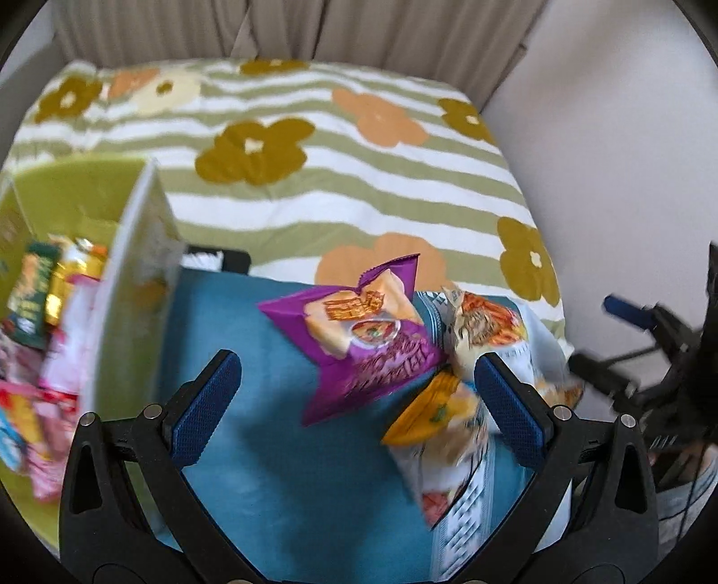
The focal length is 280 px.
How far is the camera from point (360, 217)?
1.635 ft

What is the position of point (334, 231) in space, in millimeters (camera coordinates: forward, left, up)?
(459, 40, 76)

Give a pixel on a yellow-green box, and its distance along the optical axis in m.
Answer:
[129, 270], 0.142 m

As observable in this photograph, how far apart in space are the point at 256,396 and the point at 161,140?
0.68 meters

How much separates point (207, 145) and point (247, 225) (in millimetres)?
282

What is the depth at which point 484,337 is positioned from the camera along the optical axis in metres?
0.20

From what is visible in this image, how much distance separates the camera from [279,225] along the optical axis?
0.46 m

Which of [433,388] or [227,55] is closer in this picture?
[433,388]

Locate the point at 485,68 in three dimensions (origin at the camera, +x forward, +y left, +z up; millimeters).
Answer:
(872, -562, 926)

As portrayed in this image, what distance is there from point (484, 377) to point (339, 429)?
162mm

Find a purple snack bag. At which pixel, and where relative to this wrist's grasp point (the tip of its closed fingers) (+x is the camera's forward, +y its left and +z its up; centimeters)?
(359, 333), offset (4.7, -0.1, -0.1)

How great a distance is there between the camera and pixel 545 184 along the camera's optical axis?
30.76 inches

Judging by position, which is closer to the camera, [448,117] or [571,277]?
[571,277]

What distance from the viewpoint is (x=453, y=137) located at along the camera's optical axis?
2.502 ft

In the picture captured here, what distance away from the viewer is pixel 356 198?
51.6 centimetres

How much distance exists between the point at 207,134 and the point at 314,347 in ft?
2.15

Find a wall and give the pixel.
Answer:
(628, 157)

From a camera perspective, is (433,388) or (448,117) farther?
(448,117)

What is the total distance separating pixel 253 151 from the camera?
1.749ft

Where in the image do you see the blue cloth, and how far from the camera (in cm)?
[278, 471], 18.3 cm

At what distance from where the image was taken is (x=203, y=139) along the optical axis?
545 mm
